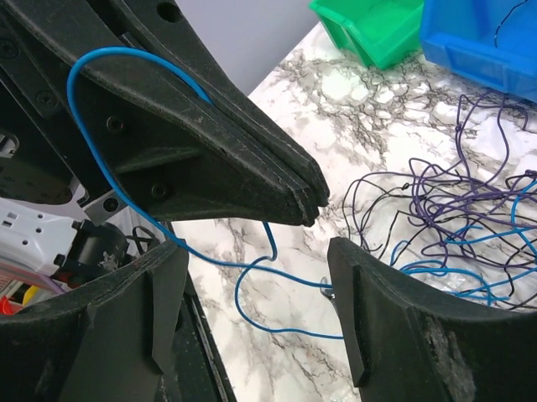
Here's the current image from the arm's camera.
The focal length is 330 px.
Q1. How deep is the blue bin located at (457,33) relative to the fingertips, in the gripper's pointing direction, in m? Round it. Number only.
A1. 0.28

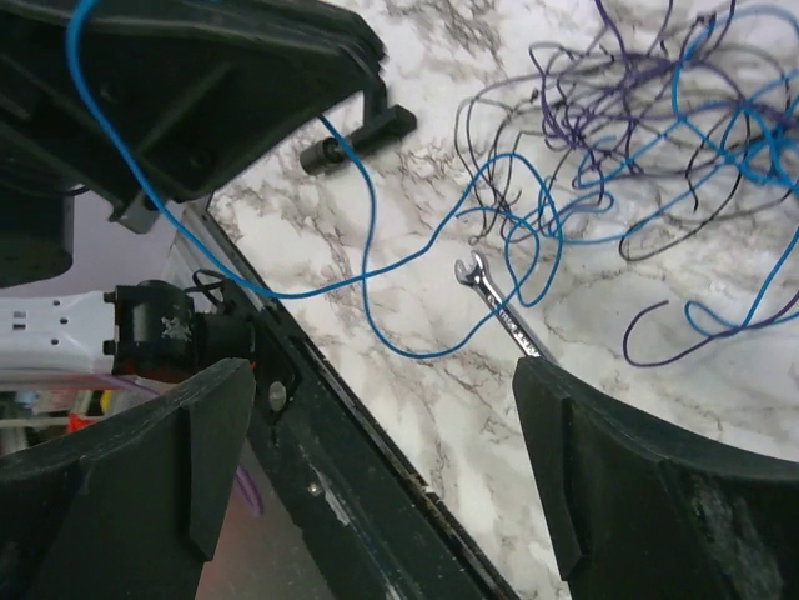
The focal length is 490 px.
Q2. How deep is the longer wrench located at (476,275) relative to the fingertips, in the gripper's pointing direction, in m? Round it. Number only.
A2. 0.16

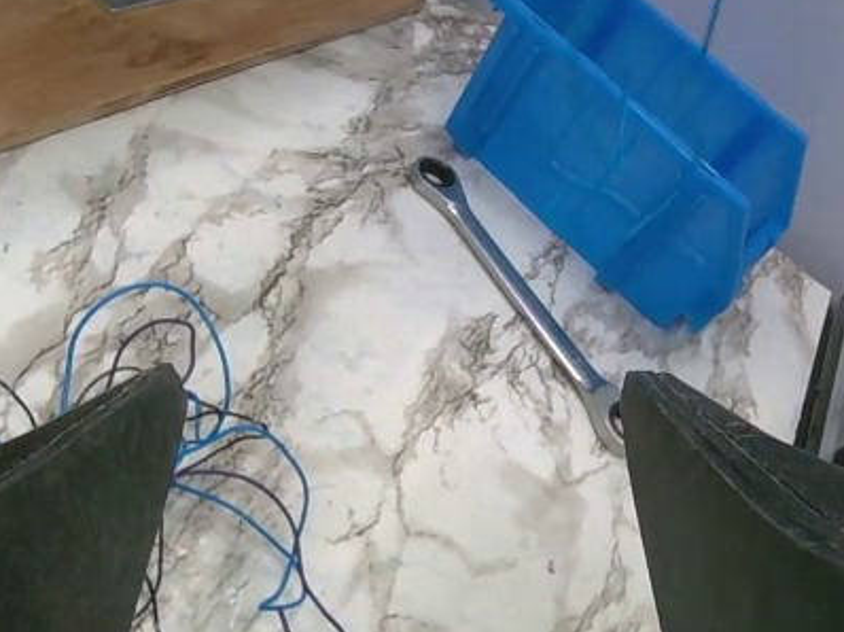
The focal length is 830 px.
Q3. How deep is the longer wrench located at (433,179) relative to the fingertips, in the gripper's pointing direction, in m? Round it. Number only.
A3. 0.33

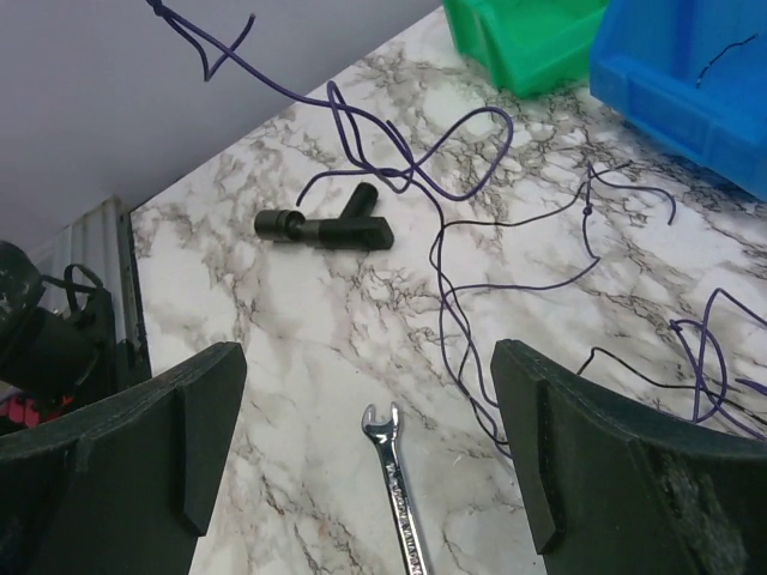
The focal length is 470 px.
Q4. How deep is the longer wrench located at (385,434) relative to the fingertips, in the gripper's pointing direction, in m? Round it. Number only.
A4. 0.03

